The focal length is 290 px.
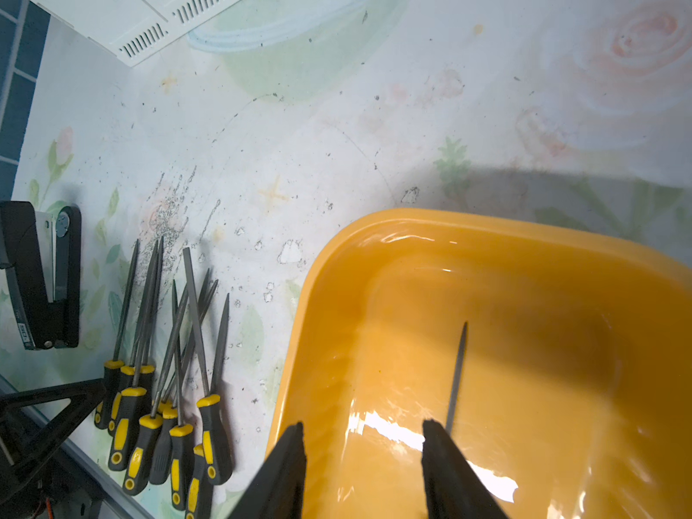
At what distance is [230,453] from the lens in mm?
237

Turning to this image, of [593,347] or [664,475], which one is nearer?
[664,475]

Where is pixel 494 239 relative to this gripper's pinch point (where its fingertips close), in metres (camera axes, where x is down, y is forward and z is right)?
(-0.062, 0.033, 0.062)

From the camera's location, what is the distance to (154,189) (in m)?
0.31

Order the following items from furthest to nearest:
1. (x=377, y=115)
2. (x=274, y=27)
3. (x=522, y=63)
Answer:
(x=274, y=27)
(x=377, y=115)
(x=522, y=63)

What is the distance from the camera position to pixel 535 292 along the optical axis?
6.24 inches

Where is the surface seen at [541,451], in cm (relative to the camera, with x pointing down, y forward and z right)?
(9.5, 14.8, 10.4)

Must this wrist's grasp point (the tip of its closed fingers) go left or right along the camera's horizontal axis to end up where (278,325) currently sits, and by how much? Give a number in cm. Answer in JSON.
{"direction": "left", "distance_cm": 5.6}

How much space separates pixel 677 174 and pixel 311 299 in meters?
0.19

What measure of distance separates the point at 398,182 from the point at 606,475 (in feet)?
0.61

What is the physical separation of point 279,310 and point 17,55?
59.5 centimetres

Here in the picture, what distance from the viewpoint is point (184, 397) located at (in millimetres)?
264

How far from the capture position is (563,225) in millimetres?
160

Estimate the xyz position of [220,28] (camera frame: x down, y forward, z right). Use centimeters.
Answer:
(-20.6, 29.0, -11.9)

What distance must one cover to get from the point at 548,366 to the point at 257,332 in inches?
7.89

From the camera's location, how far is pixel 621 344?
0.14 m

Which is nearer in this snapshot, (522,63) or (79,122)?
(522,63)

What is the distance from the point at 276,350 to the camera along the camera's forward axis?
0.751ft

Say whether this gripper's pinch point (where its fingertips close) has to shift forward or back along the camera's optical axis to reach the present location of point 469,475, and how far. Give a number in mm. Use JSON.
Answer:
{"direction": "back", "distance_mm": 25}

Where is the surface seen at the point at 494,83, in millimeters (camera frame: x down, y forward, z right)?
(-103, 184, 94)

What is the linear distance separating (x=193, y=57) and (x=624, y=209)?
373 mm

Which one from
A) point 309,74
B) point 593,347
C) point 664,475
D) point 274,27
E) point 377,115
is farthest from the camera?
point 274,27

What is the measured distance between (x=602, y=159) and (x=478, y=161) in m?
0.06

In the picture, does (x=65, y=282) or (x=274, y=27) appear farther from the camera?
(x=65, y=282)

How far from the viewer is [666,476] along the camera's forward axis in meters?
0.11

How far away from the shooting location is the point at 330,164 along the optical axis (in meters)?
0.23

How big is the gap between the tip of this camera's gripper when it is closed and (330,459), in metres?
0.12
